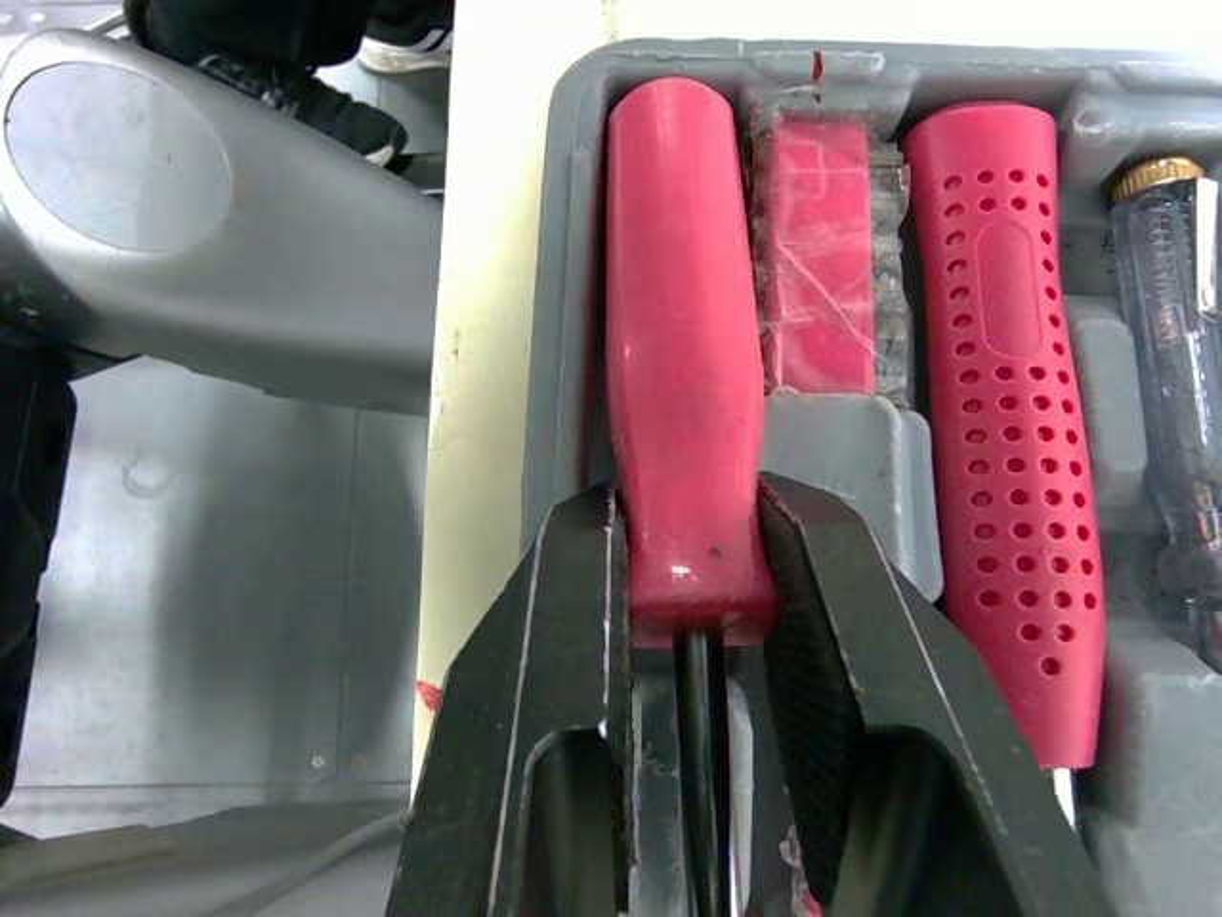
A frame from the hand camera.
Down or up in the picture: which way must the short red block @ (825, 213) go to end up at the smooth red handle @ (688, 365)?
a: up
b: down
b
What horizontal direction, left or right, takes the perforated red handle @ (1003, 383) to the smooth red handle @ (688, 365) in this picture?
a: right
b: left
b
For grasp planning: is the width of the smooth red handle @ (688, 365) more than 4 cm?
a: No
b: Yes
a
In the image, is the short red block @ (825, 213) up or down from the perforated red handle @ (1003, 383)?
a: down
b: up
b
